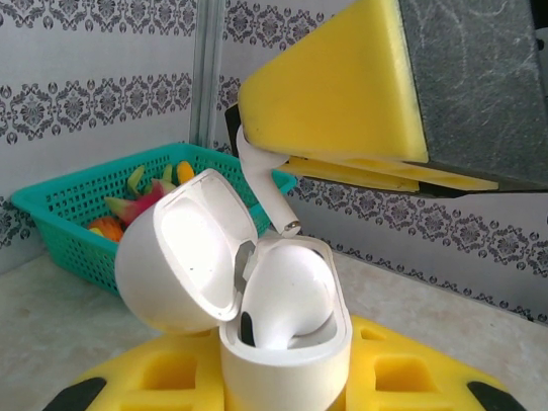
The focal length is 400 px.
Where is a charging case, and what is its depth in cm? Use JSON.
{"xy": [292, 377], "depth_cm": 5.4}
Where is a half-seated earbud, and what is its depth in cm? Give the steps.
Position in the image: (287, 300)
Edges: (244, 291), (333, 304)
Size in the image = √((333 - 244)² + (304 - 291)²) = 90 px
Real size ≈ 1.4 cm
Depth = focal length · real size / size in the image = 400 · 1.4 / 90 = 6.2 cm
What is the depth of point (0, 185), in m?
0.480
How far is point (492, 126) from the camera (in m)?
0.079
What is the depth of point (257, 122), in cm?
9.0
